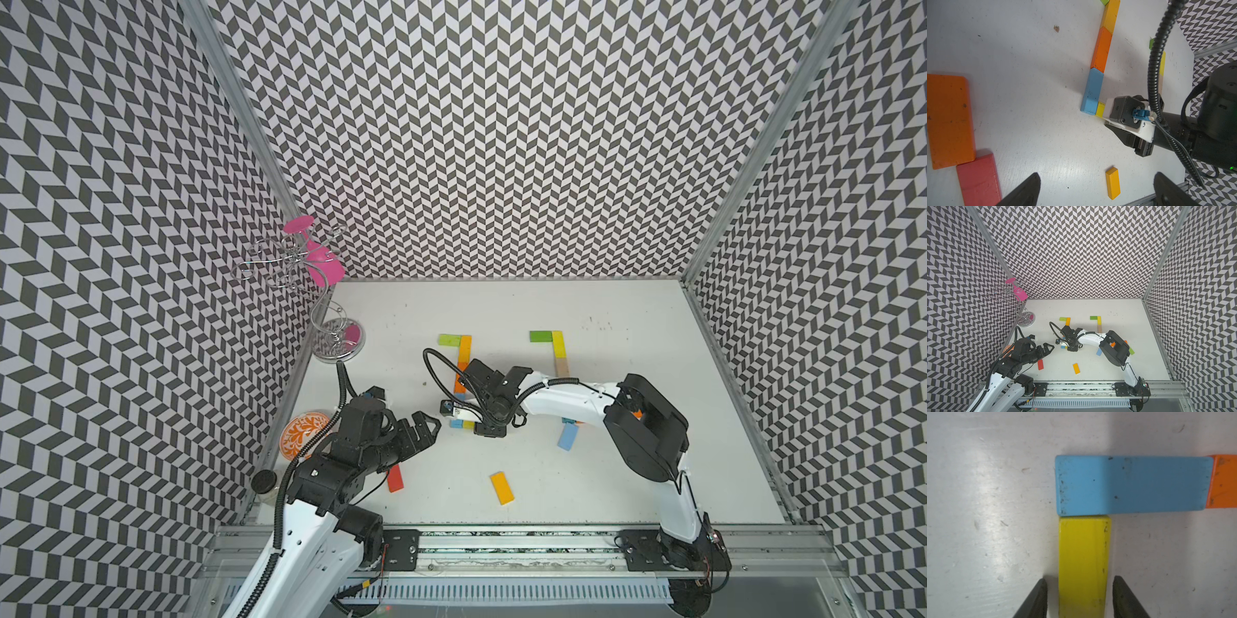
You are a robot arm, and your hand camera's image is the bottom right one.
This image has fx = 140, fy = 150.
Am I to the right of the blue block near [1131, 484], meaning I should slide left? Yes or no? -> No.
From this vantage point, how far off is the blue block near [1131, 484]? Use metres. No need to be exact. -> 0.08 metres.
